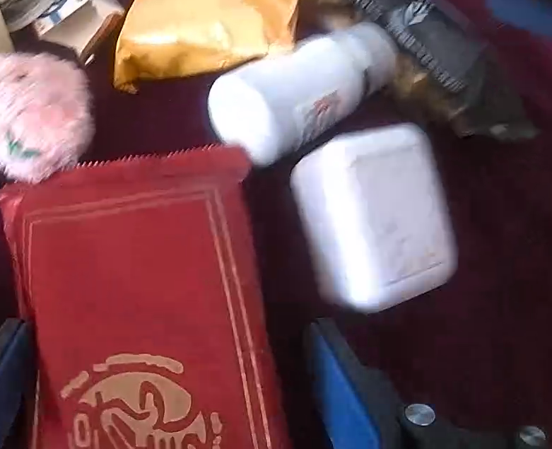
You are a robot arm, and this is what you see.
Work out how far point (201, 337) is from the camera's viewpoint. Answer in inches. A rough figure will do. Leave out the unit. 4
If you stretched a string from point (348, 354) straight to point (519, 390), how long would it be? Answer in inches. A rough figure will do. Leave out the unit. 3
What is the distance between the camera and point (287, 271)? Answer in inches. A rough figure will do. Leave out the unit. 5
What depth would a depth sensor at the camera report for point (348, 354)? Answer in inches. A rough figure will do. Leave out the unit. 4
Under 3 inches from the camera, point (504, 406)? no
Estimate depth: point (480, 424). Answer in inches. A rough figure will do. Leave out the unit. 4
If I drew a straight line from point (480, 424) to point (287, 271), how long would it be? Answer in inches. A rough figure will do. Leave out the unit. 3
